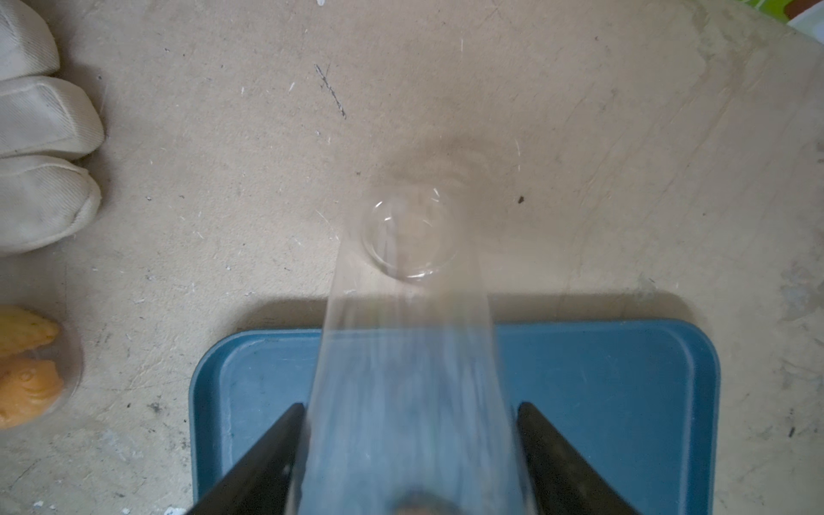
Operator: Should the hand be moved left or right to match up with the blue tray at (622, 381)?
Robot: Right
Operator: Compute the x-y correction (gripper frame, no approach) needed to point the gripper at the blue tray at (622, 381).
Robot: Right: 13.3 cm; down: 6.0 cm
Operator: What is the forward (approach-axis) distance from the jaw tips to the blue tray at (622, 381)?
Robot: Approximately 6.9 cm
